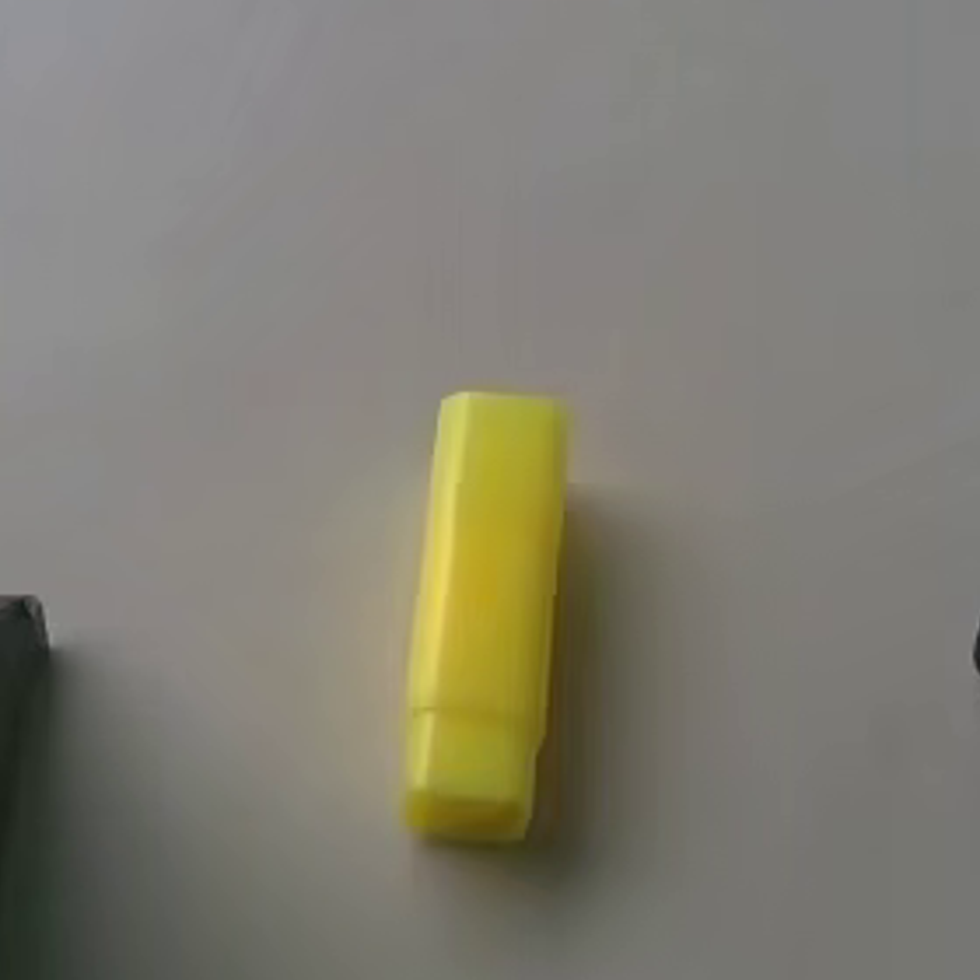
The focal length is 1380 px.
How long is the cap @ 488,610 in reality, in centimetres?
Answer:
3.2
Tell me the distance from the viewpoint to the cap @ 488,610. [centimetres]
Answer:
9.4
